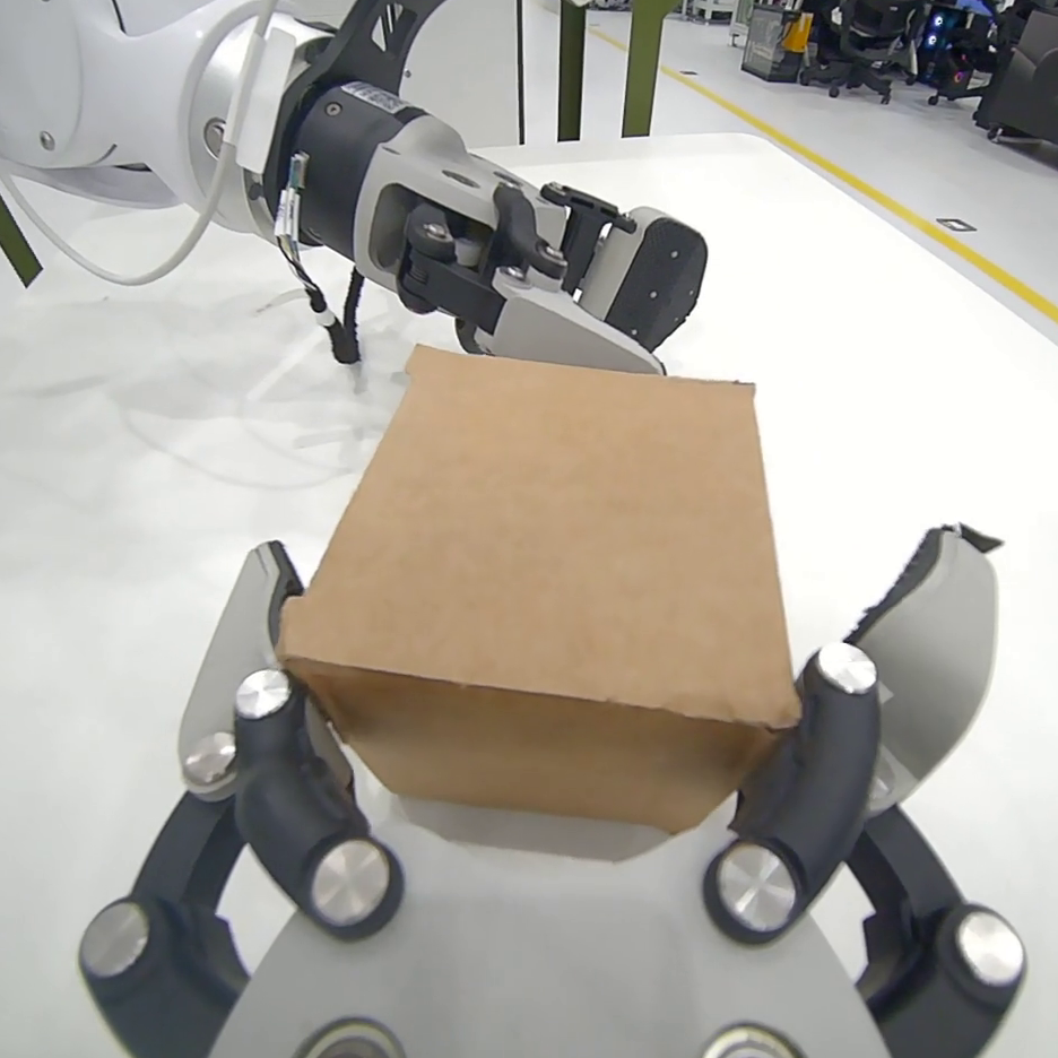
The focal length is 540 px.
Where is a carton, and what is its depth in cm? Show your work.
Location: (561, 549)
Endpoints: (318, 565), (784, 618)
Apparent size = √((784 - 318)² + (618 - 565)²) = 469 px
Physical size ≈ 7.8 cm
Depth = focal length × physical size / apparent size = 540 × 7.8 / 469 = 9.0 cm
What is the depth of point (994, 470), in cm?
21.7
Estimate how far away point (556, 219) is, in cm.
20.0
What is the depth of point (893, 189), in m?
2.224
